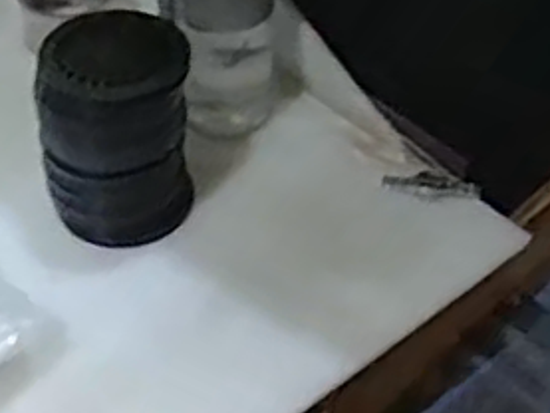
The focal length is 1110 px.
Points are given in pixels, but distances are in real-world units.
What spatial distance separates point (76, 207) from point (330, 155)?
0.201 m

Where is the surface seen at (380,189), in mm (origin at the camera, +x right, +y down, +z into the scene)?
(77, -12, 822)

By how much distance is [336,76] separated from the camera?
2.800ft

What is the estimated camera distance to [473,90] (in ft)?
3.399

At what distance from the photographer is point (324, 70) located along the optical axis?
857 millimetres

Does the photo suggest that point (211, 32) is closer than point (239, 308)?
No

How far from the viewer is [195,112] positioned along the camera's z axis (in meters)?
0.865

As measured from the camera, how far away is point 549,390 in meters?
0.909

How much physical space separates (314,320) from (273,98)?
22.7 cm

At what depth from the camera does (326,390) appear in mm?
683

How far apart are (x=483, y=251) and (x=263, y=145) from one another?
18.9cm

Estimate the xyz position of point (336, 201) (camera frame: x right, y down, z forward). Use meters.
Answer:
(0.045, -0.004, 0.819)

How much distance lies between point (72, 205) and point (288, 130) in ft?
0.623

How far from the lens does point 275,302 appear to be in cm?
73.2

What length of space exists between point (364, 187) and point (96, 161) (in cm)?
20.5

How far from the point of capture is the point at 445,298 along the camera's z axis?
752 millimetres

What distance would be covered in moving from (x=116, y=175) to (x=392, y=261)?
0.197 meters

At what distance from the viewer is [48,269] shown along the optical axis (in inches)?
29.52

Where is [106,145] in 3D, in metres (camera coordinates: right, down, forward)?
(-0.112, -0.040, 0.730)
